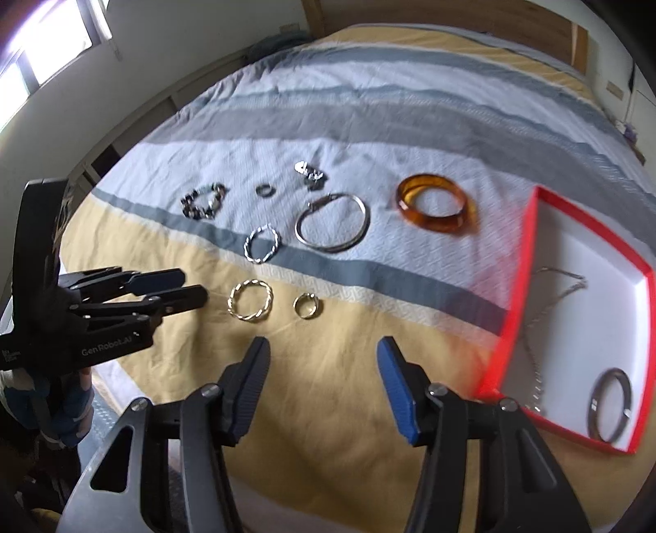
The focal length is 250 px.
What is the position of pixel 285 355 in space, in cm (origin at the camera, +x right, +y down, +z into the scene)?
(-2.8, 5.8, 17.7)

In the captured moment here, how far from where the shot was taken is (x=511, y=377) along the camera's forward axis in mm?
137

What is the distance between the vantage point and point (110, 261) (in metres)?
0.280

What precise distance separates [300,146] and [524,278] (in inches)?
12.45

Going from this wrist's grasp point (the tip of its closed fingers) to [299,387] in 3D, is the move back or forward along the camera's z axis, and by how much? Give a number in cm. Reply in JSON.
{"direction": "forward", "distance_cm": 3.2}

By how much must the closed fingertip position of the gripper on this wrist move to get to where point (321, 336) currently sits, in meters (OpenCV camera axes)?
(-0.004, 0.007, 0.048)

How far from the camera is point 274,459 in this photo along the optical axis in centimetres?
13.6

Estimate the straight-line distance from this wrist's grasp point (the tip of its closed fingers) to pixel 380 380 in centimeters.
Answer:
5.1

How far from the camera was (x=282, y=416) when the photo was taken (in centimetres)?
15.2

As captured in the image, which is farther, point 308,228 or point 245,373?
point 308,228

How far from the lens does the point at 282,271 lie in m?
0.219

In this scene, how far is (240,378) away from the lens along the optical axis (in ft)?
0.269

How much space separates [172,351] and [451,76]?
789 millimetres

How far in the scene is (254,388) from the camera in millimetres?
88

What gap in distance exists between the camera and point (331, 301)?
191 millimetres

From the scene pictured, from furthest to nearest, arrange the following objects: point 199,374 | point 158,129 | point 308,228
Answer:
point 158,129
point 308,228
point 199,374

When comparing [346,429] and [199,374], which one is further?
[199,374]

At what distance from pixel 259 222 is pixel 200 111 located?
62.2 centimetres

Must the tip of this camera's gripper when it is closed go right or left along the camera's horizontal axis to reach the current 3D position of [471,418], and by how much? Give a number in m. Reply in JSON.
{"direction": "right", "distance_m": 0.045}

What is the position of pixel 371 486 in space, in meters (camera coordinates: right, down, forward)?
(0.030, 0.135, 0.118)

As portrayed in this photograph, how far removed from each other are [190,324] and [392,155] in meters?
0.287

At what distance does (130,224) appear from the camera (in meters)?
0.311

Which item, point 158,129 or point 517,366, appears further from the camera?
point 158,129

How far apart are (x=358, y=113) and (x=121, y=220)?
0.449 meters

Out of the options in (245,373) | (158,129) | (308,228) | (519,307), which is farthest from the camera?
(158,129)

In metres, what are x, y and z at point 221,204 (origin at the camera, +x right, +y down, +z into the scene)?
(-0.129, -0.090, 0.288)

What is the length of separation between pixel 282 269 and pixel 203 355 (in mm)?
101
